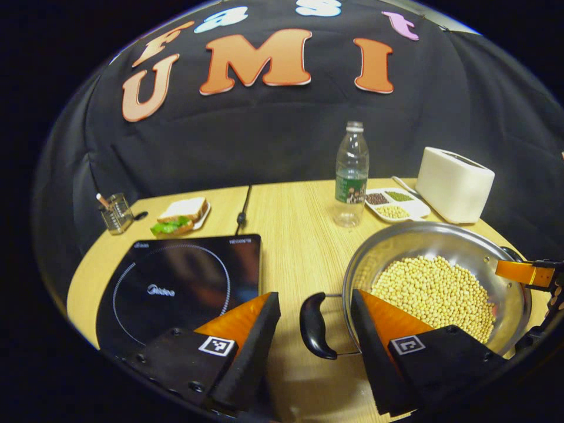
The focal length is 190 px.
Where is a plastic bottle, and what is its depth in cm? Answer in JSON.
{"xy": [351, 176], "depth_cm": 32.9}
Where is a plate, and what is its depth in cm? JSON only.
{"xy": [201, 220], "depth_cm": 40.7}
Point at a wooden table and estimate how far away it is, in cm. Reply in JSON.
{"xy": [298, 235], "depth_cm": 37.3}
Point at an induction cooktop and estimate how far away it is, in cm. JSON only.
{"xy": [181, 288], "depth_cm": 18.6}
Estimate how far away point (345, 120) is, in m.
0.538
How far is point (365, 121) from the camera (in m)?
0.544
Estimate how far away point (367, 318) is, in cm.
9.9
